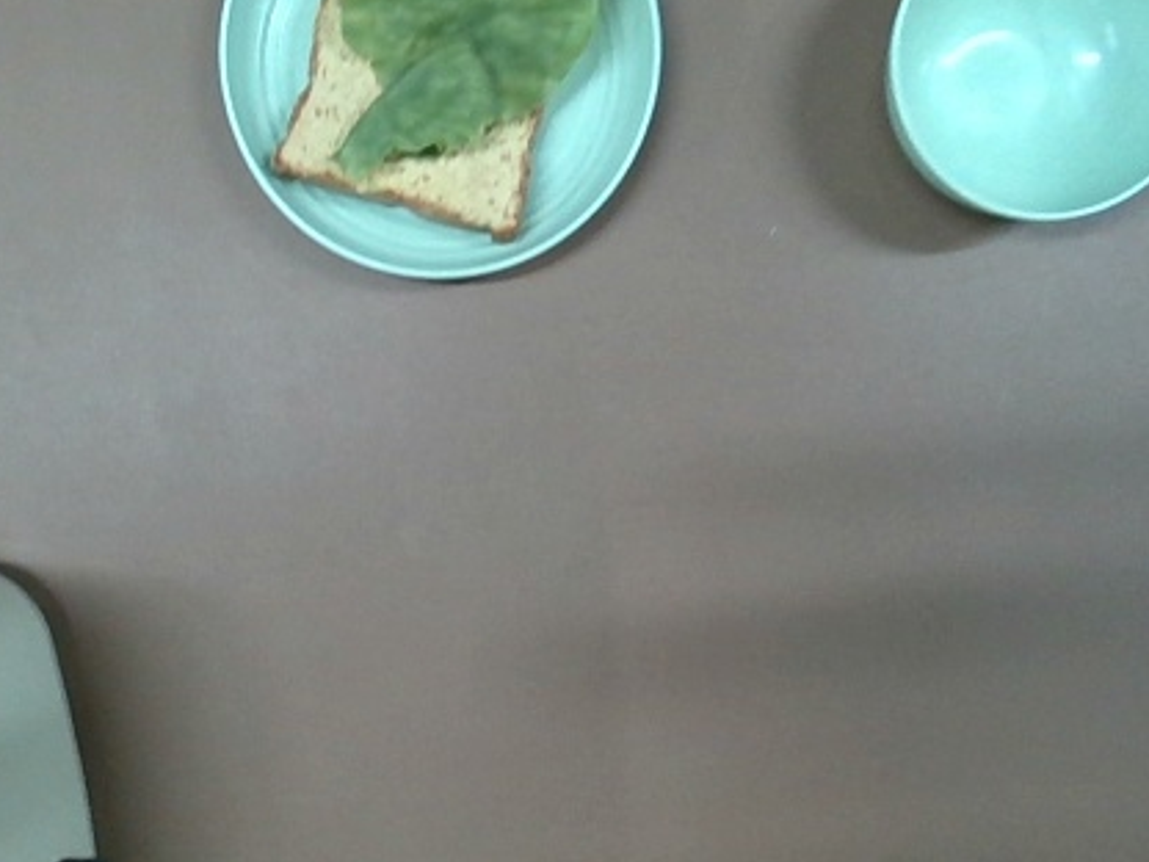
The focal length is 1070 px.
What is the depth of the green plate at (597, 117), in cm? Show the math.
Real size: about 20.0 cm
Edge pixels: (222, 63), (661, 63)
Size in the image = 661 - 222 = 439 px
Depth = focal length * real size / size in the image = 1070 * 20.0 / 439 = 48.7 cm
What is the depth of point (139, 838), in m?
0.548
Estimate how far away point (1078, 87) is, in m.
0.482
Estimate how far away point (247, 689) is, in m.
0.537
